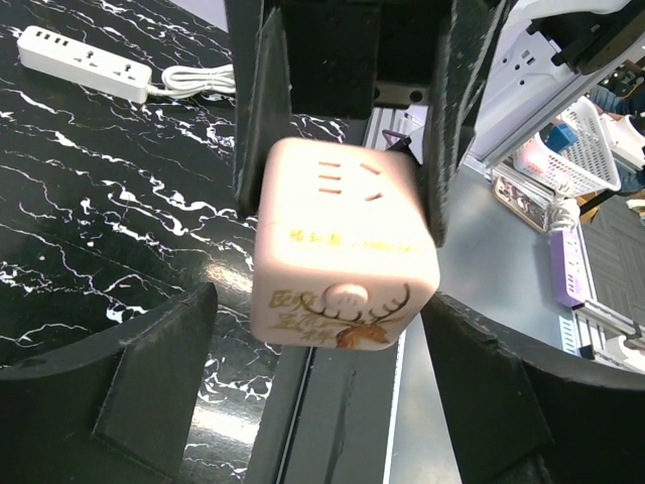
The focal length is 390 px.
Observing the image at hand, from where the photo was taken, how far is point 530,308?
0.723 metres

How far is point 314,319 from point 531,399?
7.1 centimetres

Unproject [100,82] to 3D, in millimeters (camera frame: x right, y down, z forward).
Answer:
(-316, -231, 549)

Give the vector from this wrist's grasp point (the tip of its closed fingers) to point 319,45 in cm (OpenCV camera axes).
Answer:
(0.0, -10.5, 1.9)

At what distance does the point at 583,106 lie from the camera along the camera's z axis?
3.451ft

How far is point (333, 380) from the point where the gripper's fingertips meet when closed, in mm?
378

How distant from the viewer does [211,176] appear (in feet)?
1.867

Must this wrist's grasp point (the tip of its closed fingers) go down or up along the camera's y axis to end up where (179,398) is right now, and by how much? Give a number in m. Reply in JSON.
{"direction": "down", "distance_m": 0.025}

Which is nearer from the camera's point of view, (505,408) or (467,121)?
(505,408)

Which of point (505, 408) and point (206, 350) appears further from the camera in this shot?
point (206, 350)

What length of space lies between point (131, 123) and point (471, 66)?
55.0 cm

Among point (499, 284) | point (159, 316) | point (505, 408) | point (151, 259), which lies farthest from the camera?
point (499, 284)

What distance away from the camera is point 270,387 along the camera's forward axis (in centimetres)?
46.3

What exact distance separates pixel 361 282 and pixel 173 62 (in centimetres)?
67.2

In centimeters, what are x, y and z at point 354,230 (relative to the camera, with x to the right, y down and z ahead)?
(0.9, -0.5, 11.7)

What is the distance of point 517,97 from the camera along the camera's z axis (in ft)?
2.155

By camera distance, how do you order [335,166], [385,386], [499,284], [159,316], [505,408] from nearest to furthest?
[505,408] < [159,316] < [335,166] < [385,386] < [499,284]

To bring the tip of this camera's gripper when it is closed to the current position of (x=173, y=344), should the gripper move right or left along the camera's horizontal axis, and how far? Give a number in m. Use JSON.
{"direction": "left", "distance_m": 0.040}

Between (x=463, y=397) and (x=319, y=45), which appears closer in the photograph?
(x=463, y=397)

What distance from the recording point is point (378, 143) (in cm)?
77.1

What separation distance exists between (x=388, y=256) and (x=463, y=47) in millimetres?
73

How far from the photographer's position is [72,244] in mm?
444

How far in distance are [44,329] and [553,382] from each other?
0.464 metres

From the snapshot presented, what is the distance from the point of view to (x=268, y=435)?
1.442 ft

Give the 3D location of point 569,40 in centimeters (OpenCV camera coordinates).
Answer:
(29.2, -24.4, 46.2)

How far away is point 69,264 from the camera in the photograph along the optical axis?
0.433m

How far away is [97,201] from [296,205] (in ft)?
1.488
